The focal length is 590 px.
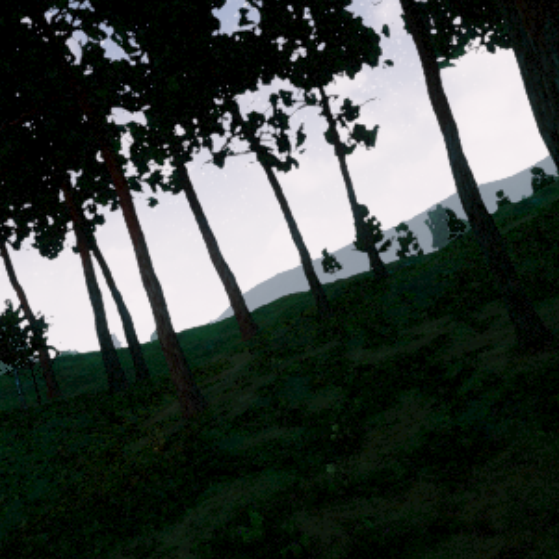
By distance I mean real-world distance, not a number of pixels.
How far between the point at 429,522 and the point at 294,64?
29.4 meters

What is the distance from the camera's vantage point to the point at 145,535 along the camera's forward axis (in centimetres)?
1715

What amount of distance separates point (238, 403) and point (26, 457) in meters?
9.98

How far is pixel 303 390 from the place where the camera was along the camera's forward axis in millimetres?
22101

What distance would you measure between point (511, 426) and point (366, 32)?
2693 centimetres

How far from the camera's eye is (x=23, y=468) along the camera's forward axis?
2726 cm

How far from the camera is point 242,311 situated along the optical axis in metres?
41.5

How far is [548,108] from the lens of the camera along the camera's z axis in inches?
446

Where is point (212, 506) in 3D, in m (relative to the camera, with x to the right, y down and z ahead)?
(-1.50, 5.43, 15.97)

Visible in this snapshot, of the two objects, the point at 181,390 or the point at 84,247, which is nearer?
the point at 181,390

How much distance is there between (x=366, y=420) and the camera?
1721 centimetres

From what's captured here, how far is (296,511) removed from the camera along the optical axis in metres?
13.4

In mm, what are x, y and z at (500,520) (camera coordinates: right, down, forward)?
(3537, 3752, 9630)

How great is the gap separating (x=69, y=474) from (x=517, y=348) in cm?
1829

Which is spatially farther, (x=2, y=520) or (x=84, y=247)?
(x=84, y=247)

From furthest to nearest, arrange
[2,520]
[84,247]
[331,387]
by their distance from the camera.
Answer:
[84,247] → [2,520] → [331,387]

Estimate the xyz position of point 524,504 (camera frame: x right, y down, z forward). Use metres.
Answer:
(4.00, 3.57, 9.75)

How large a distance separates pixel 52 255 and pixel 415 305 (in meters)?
21.2

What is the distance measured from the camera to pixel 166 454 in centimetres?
2264

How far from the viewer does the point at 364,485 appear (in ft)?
43.0

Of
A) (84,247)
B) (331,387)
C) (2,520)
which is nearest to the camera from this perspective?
(331,387)

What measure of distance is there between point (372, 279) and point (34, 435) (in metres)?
19.1
